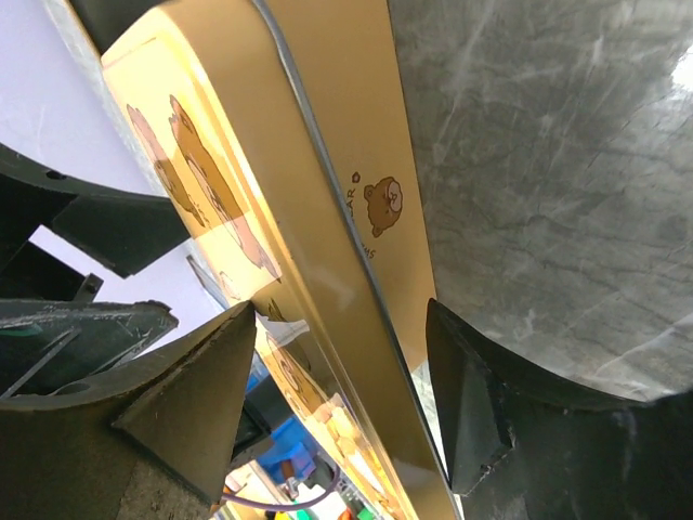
**How far into the scene is the surface at x=232, y=25, counting from the camera?**
7.2 cm

**Let me know whether the surface at x=109, y=349 is farther from the camera than 10 cm. Yes or no?**
yes

**Need depth of the surface at x=148, y=460 from the camera.**
7.4 cm

